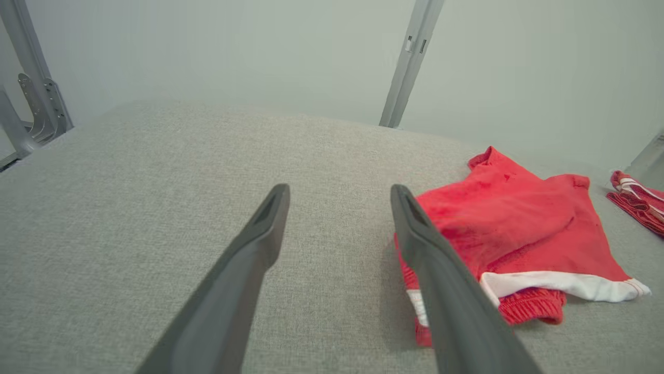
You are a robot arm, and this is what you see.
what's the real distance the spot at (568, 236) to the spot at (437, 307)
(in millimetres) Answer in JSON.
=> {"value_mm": 266}
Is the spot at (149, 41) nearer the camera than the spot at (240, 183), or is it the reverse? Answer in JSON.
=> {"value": "spot at (240, 183)"}
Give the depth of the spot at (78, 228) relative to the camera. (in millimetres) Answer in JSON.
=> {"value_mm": 188}
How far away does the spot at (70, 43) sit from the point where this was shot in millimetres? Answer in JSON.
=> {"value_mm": 549}
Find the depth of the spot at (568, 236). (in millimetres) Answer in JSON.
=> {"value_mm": 239}
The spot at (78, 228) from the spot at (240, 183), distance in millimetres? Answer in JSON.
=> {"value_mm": 131}
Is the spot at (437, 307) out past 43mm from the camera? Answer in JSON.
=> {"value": true}
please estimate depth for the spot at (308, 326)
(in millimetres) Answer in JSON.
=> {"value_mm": 169}
